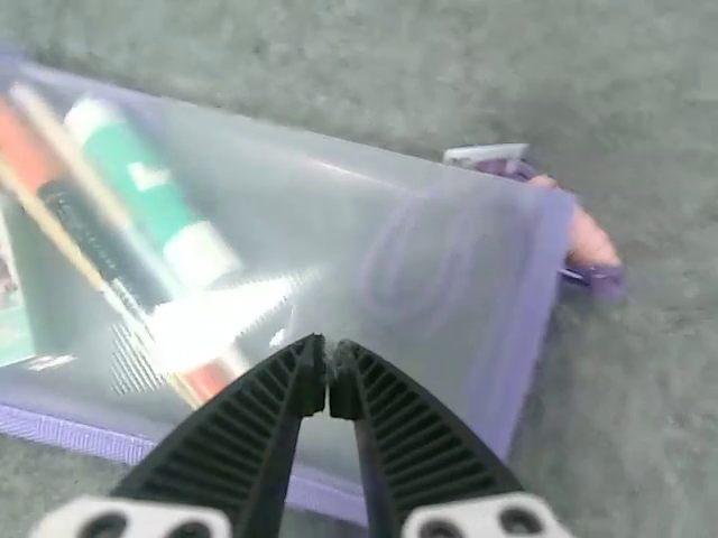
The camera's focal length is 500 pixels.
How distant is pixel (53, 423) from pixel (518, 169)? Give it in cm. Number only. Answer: 19.6
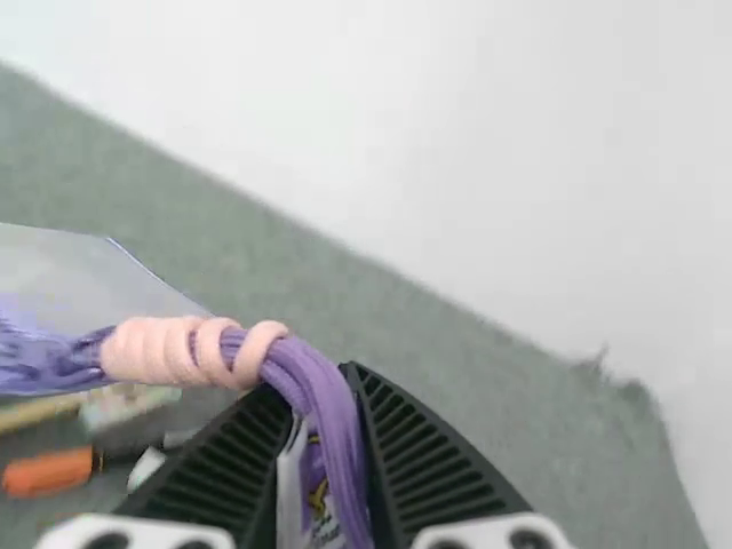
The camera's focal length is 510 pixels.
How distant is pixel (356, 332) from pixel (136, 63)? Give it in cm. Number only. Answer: 32.8
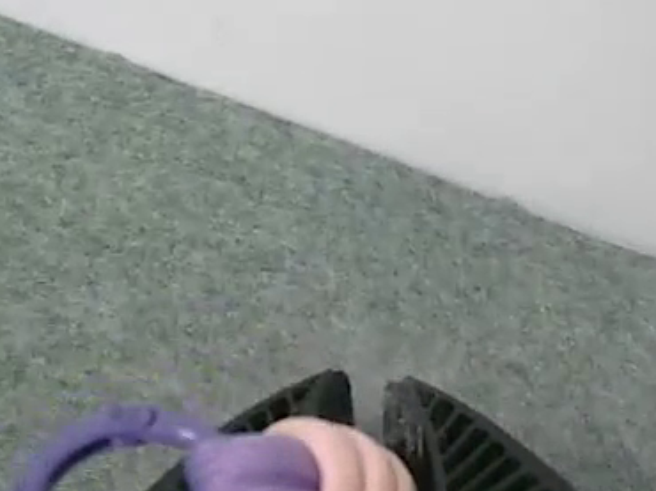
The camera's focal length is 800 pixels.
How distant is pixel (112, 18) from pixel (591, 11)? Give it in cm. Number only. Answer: 22.0
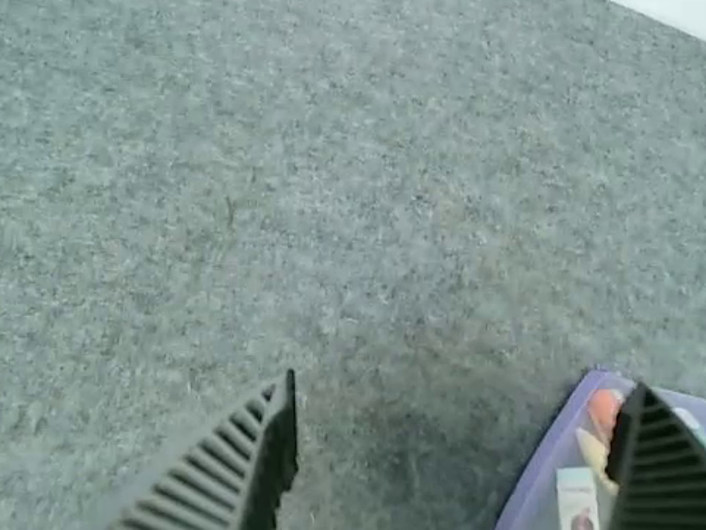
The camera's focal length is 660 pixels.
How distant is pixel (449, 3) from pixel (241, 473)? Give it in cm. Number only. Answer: 39.5
